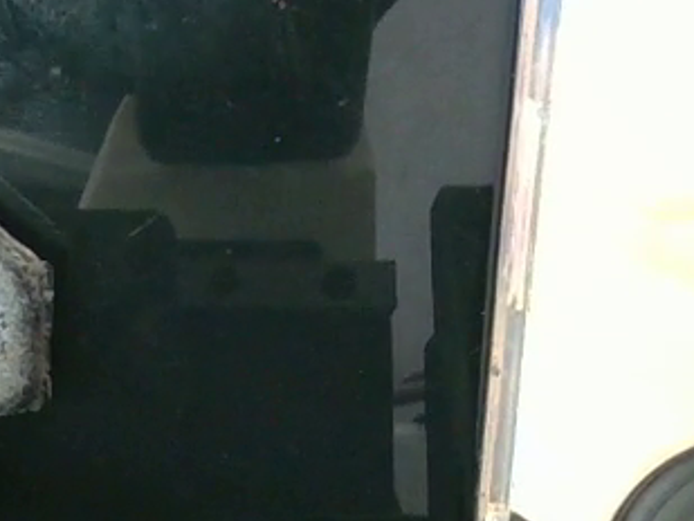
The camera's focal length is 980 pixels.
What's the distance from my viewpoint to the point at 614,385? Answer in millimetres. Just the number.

375

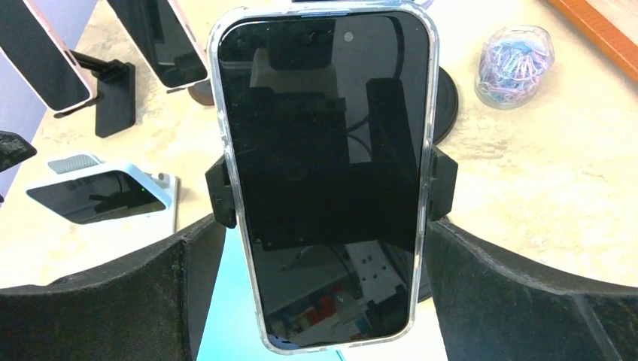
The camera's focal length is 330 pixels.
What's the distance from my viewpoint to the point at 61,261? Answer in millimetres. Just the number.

460

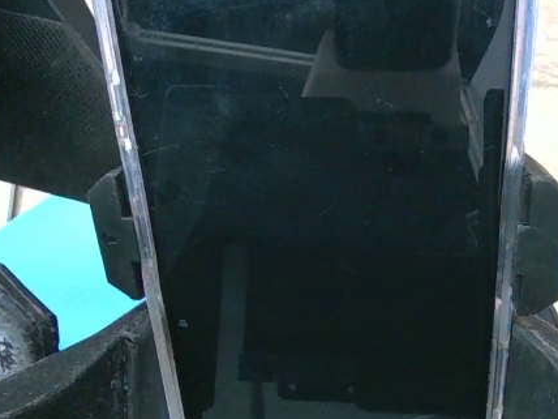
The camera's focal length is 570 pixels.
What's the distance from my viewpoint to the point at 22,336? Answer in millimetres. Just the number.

100

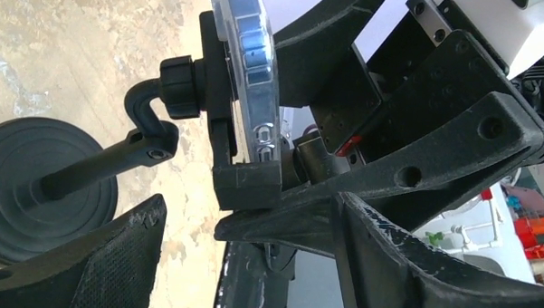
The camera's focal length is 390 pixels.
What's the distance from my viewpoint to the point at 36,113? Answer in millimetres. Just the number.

315

